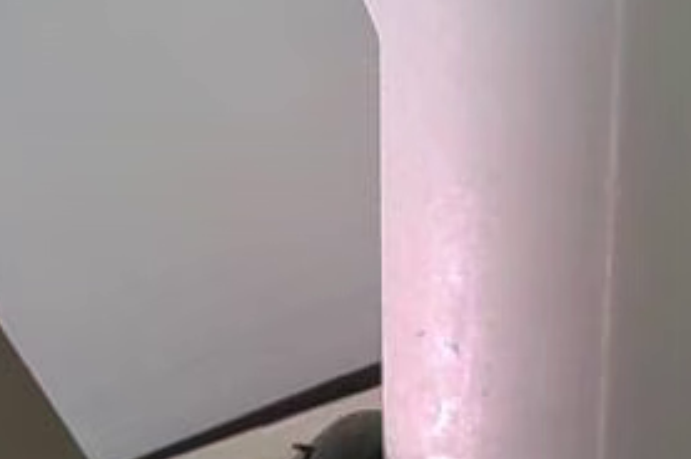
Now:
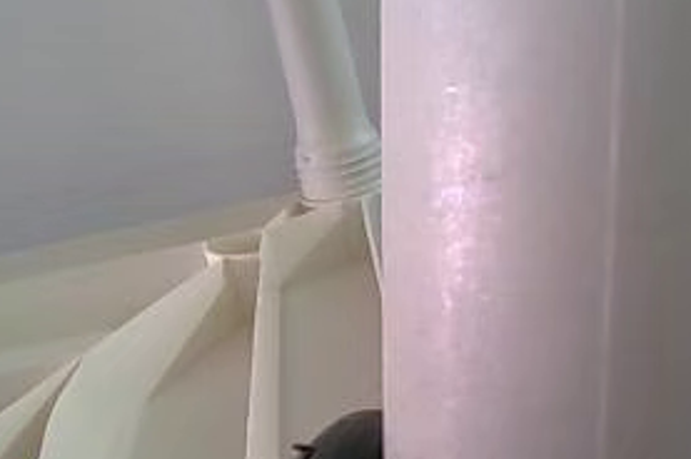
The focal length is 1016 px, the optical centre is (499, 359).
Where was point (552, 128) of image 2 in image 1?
moved
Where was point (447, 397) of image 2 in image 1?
moved
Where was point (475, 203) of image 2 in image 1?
moved
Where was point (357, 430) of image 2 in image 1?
on the gripper
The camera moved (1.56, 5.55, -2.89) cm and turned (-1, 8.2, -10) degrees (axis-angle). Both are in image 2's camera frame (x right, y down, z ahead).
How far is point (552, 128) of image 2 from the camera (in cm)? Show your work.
Same point in image 1: it moved, so can't triangulate
Depth by eye ≈ 6.1 cm
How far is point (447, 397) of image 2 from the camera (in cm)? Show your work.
Same point in image 1: it moved, so can't triangulate
Depth by eye ≈ 6.8 cm
